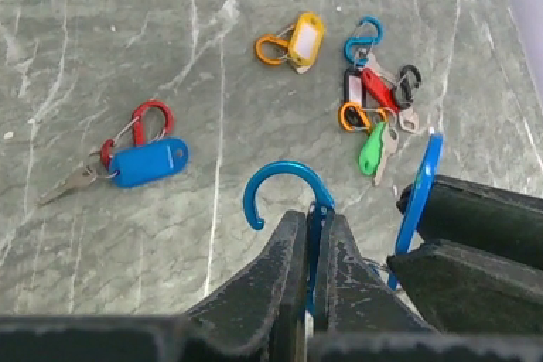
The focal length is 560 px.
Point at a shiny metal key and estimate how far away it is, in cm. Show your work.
Position in the image: (84, 176)
Edges: (45, 205), (92, 170)
Size in the image = sqrt((92 - 45)**2 + (205 - 170)**2) = 59 px
Real size ~ 2.9 cm
Depth = focal length * real size / size in the image = 560 * 2.9 / 59 = 27.5 cm
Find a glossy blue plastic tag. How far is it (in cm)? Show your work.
Position in the image: (137, 166)
Edges: (110, 173), (189, 150)
Size in the image = sqrt((189 - 110)**2 + (173 - 150)**2) = 82 px
Real size ~ 4.8 cm
Depth = focal length * real size / size in the image = 560 * 4.8 / 82 = 32.8 cm
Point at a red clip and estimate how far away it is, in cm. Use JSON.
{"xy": [374, 84], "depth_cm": 44.7}
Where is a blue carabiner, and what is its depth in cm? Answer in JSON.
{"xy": [358, 41], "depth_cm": 44.6}
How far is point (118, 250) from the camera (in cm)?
30.1
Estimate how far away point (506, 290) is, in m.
0.12
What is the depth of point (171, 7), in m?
0.35
